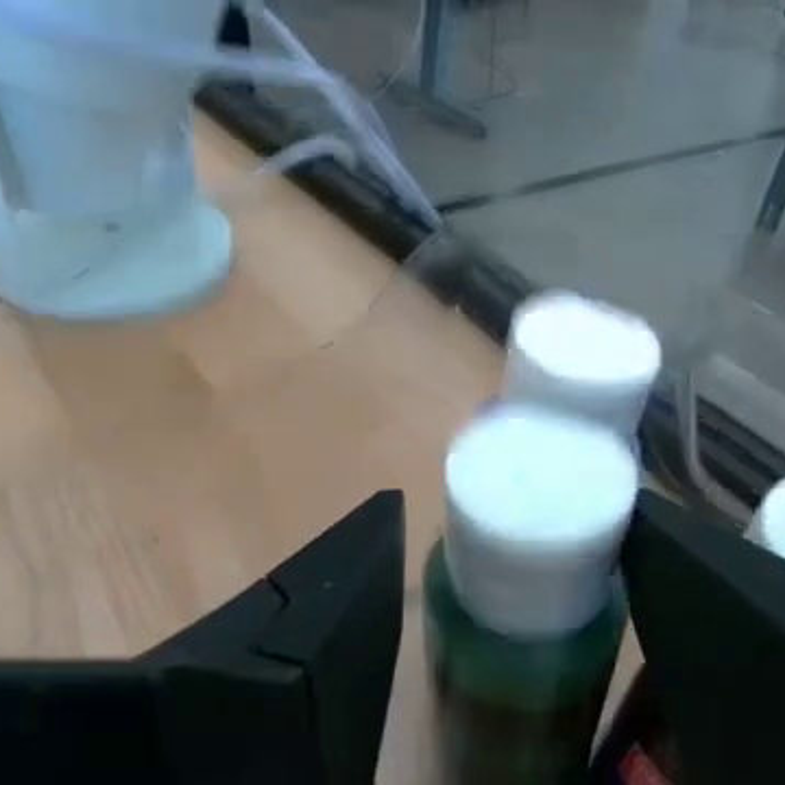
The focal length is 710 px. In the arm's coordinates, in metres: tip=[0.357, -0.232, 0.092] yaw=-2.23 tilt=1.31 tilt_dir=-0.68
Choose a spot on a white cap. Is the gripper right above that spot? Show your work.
White cap: at (541, 467)
Where the gripper would land: (511, 519)
Gap right in the picture ≈ 0.001 m
Gap up in the picture ≈ -0.006 m (as if seen from straight overhead; perspective puts the point's pixel above the landing spot)
Picture right, in the arm's axes = (cos(yaw), sin(yaw)) = (cos(-2.23), sin(-2.23)) = (-0.612, -0.790)
Picture up, in the arm's axes = (-sin(yaw), cos(yaw)) = (0.790, -0.612)
Move = gap right · picture right + gap up · picture up = 0.001 · (-0.612, -0.790) + (-0.006) · (0.790, -0.612) = (-0.005, 0.003) m
New position = tip + move = (0.357, -0.232) + (-0.005, 0.003) = (0.352, -0.229) m
Length of the move = √((-0.005)² + 0.003²) = 0.006 m
Lined up (within 0.02 m)? 0.006 < 0.02, so yes
